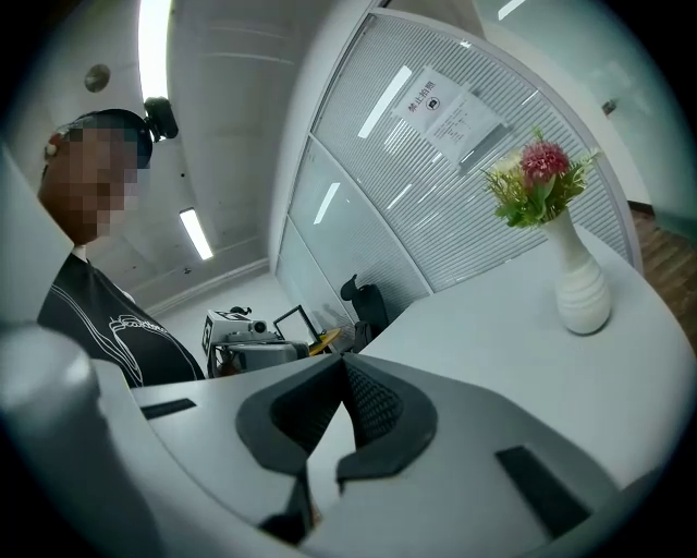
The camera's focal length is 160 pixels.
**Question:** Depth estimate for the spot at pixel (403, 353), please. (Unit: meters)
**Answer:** Approximately 0.561 meters.

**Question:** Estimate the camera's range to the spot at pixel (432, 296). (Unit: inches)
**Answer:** Approximately 37.2 inches.

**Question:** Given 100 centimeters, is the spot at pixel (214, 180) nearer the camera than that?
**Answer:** No.

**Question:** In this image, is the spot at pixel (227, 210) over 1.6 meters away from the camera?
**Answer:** Yes.

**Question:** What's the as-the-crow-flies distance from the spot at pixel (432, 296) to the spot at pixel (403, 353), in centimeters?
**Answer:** Approximately 52.5 centimeters.

